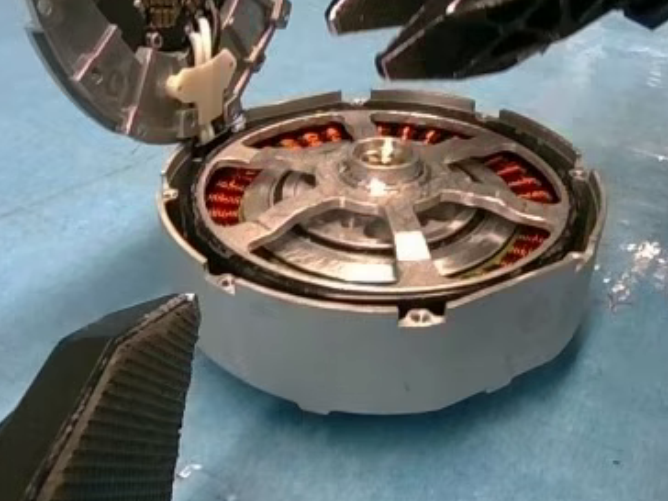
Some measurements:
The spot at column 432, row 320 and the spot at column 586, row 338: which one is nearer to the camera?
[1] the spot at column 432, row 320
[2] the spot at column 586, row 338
[1]
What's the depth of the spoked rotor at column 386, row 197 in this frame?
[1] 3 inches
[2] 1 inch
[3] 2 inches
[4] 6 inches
[4]
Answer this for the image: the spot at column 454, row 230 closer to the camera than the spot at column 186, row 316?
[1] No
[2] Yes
[1]
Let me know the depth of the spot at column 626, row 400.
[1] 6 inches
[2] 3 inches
[1]
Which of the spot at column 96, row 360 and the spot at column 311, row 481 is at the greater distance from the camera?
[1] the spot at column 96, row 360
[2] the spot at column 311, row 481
[2]
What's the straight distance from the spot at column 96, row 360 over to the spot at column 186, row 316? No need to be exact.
1 inch
